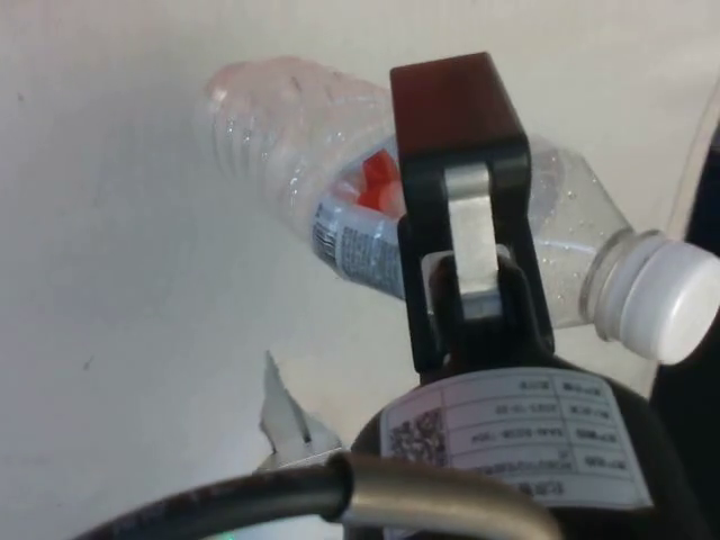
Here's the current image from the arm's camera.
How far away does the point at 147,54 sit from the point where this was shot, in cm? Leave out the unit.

43.6

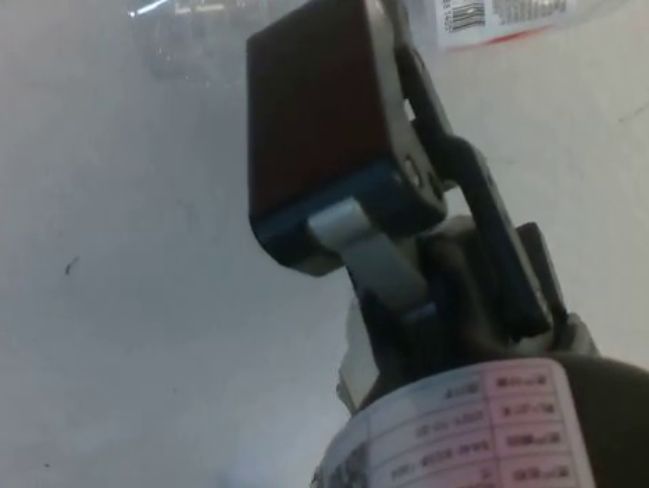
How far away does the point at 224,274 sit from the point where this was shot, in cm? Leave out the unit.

46.9

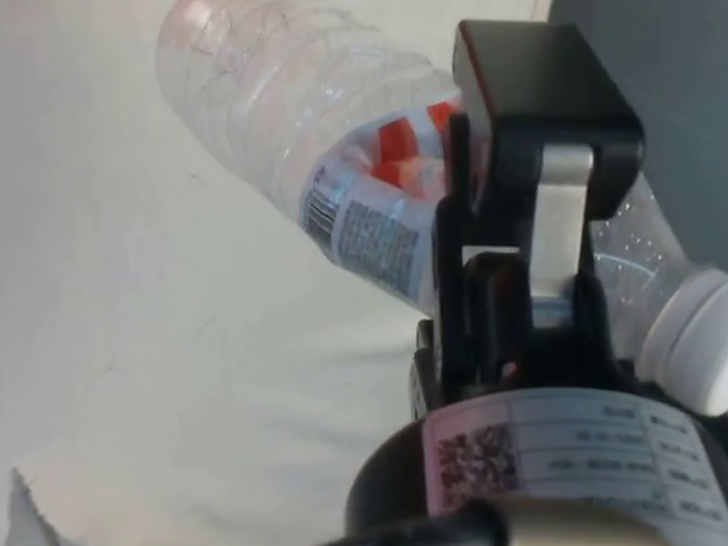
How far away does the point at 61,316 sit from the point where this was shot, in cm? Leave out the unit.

52.9

